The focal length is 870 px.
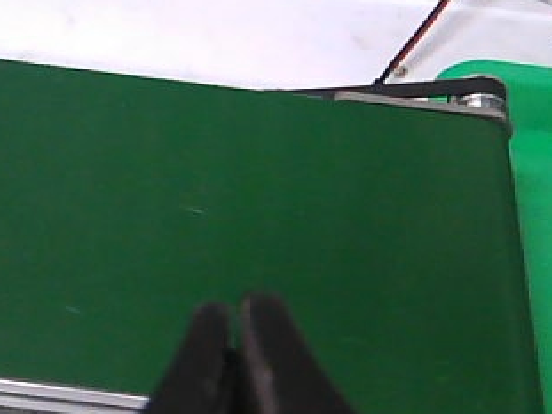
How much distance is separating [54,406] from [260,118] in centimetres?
14.8

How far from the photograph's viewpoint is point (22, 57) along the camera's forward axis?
475 millimetres

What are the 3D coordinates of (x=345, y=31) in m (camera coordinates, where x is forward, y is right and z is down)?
(0.516, 0.041, -0.105)

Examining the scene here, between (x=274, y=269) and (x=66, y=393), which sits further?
(x=274, y=269)

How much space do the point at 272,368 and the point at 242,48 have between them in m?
0.420

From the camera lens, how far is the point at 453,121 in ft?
1.273

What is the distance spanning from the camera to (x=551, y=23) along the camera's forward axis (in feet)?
1.766

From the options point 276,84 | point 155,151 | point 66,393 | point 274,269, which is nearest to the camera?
point 66,393

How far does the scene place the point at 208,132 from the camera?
1.215ft

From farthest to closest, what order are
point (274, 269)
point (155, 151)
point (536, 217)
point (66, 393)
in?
point (536, 217) → point (155, 151) → point (274, 269) → point (66, 393)

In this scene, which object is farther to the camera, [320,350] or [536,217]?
[536,217]

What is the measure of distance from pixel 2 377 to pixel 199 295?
2.91 inches

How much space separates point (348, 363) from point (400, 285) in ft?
0.129

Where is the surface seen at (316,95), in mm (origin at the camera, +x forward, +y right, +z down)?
(406, 19, -52)

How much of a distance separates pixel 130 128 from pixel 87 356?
0.103 m

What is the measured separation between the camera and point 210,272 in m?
0.331

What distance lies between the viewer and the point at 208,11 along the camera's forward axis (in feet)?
1.683

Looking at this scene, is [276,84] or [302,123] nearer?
[302,123]

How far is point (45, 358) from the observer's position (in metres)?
0.304

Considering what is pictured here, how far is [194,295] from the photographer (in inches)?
12.79

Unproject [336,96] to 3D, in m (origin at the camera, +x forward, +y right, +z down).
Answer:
(0.392, 0.027, -0.049)

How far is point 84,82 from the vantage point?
377 millimetres
